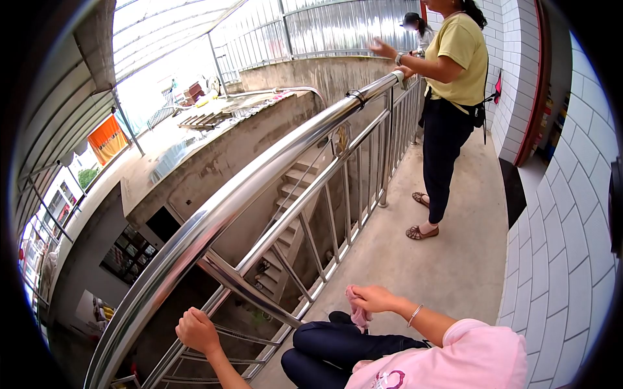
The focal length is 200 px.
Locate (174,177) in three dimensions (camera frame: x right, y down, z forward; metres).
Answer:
(-1.930, -0.391, 2.130)

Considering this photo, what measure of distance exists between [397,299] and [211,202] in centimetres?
44.5

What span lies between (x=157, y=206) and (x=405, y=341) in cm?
296.7

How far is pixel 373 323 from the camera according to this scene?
3.006 feet

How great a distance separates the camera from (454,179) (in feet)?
4.860

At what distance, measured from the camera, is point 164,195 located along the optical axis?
80.42 inches

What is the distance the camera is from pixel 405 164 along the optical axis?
1.832 metres

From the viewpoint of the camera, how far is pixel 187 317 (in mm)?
313

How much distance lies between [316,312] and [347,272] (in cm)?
30.9

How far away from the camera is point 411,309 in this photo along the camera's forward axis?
14.89 inches

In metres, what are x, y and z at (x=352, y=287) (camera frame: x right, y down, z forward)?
(0.086, 0.213, 0.497)

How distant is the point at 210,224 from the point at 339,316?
84.8 cm

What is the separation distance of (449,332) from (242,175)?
1.551 feet

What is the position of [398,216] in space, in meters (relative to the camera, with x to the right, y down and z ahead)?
(0.567, 0.070, 1.373)

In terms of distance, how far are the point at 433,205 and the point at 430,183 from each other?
6.57 inches

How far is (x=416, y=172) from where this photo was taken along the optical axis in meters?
1.714

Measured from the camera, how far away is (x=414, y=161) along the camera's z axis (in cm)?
183.3

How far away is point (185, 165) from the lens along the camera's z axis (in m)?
2.265
